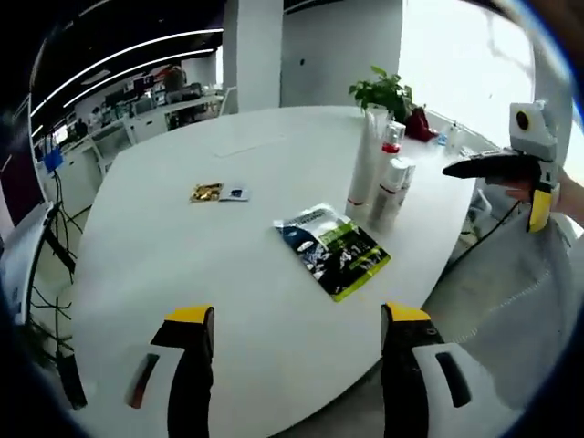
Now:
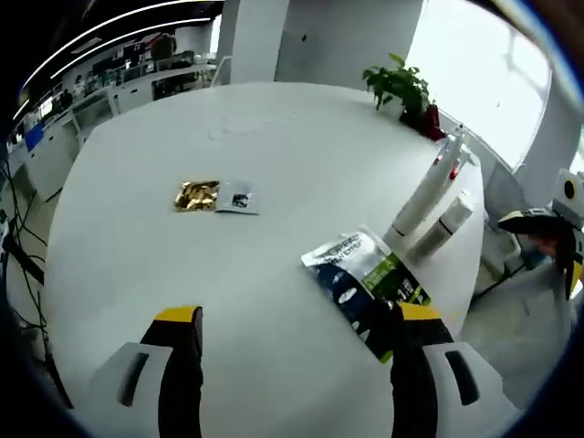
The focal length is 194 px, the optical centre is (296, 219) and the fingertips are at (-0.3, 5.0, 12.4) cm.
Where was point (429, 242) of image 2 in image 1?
[378, 206]
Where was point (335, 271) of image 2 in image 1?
[296, 229]
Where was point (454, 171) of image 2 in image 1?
[393, 145]
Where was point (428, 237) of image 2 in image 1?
[376, 202]
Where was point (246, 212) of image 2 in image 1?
[240, 199]
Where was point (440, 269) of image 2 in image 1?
[405, 236]
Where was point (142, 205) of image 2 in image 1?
[166, 201]
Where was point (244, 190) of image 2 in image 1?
[240, 187]
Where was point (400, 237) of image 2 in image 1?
[356, 207]
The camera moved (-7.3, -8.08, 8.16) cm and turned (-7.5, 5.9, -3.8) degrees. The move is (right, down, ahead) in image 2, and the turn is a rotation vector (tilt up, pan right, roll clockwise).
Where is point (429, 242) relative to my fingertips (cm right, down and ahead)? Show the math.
Match in image 1: (378, 206)
Lens distortion: too large to triangulate
Estimated depth ≈ 20.7 cm
Right of the camera ≈ 17.2 cm
Down from the camera ≈ 3.0 cm
From the fingertips = (right, down, depth) − fingertips = (17.2, 3.0, 20.7) − (-0.3, 5.0, 12.4) = (17.5, -2.0, 8.3) cm
If I closed now, would that point be between the fingertips? no
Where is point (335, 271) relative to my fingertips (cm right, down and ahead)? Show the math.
Match in image 1: (296, 229)
Lens distortion: small
Corrected for the turn = (296, 229) rotated by (7.5, -5.9, 3.8) degrees = (276, 203)
Parallax in y = 203 − 271 = -68 px
Pixels from centre = 203 − 219 = -16 px
Depth = (focal length × move down − pixels from centre × move ahead) / parallax = (194 × (-8.08) − (-16) × 8.16) / (-68) = (-1567.52 − (-130.56)) / (-68) = -1436.96 / (-68) = 21.1 cm
Right of the camera ≈ 4.4 cm
Down from the camera ≈ 6.0 cm
From the fingertips = (right, down, depth) − fingertips = (4.4, 6.0, 21.1) − (-0.3, 5.0, 12.4) = (4.7, 1.0, 8.7) cm
If I closed now, would that point be between the fingertips? no
